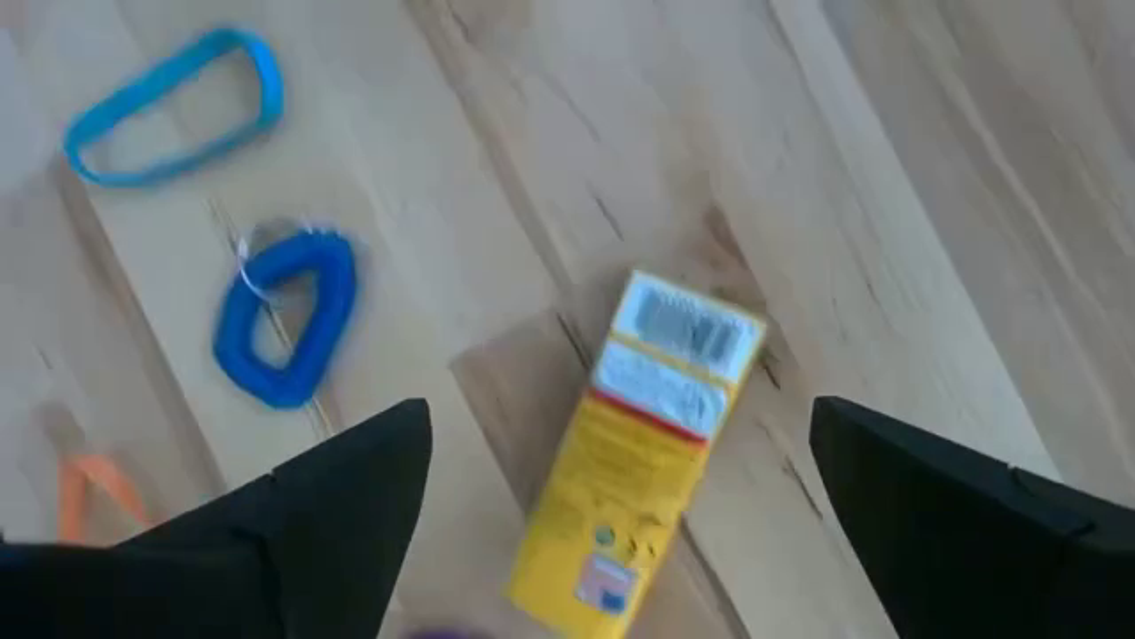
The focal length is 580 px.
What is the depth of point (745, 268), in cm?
15.2
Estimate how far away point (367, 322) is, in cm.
17.3
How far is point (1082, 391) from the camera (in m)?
0.140
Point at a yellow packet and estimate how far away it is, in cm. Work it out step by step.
Position in the image: (648, 451)
Edges: (564, 437), (693, 491)
Apparent size = √((693 − 564)² + (491 − 437)²) = 140 px
Actual size ≈ 3.5 cm
Distance = focal length × actual size ÷ apparent size = 580 × 3.5 ÷ 140 = 14.5 cm
